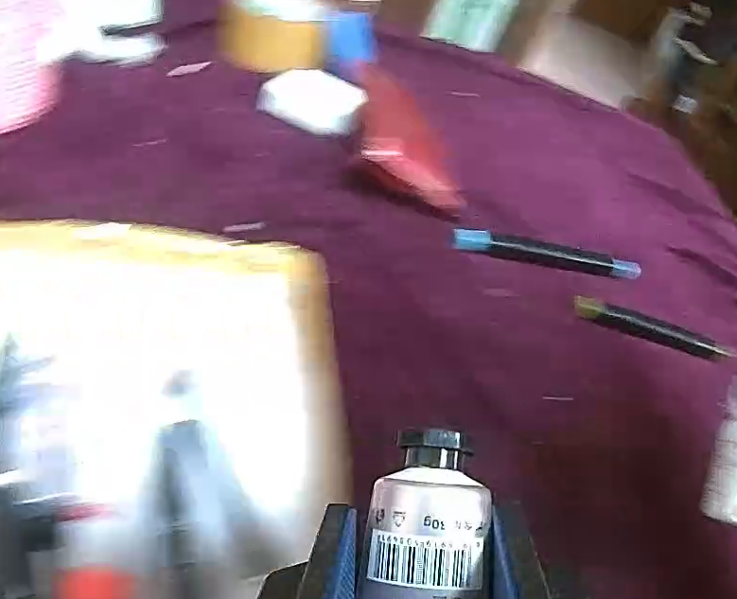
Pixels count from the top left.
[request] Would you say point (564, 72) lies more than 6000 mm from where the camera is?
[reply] No.
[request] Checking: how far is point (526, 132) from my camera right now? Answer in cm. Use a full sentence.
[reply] The range from the camera to point (526, 132) is 55.9 cm.
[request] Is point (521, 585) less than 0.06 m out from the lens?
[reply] No.
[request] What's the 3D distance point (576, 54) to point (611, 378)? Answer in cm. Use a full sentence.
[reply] From point (576, 54) to point (611, 378) it is 374.6 cm.
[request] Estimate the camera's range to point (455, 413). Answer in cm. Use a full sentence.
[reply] From where the picture was taken, point (455, 413) is about 29.3 cm away.
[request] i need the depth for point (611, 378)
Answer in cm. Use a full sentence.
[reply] The estimated depth of point (611, 378) from the camera is 35.1 cm.
